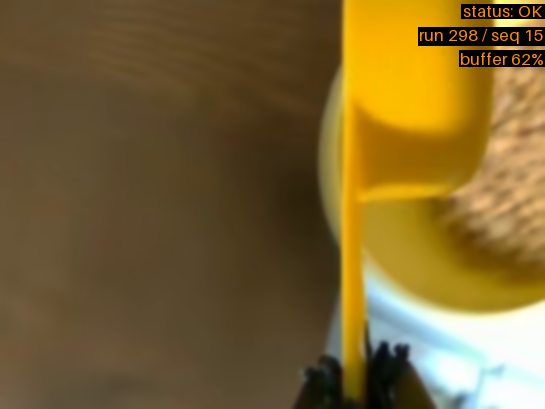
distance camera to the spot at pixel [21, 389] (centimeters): 56
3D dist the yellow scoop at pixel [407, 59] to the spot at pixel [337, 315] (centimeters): 22
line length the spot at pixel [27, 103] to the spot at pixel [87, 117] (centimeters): 14
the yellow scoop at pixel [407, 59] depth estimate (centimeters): 12
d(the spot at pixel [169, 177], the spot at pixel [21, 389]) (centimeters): 24
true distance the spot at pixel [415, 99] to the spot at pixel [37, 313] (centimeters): 51
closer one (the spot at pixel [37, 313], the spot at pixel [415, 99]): spot at pixel [415, 99]
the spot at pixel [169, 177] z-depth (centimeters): 46
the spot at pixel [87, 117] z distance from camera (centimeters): 57
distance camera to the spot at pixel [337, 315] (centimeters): 32
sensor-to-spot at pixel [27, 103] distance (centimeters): 67
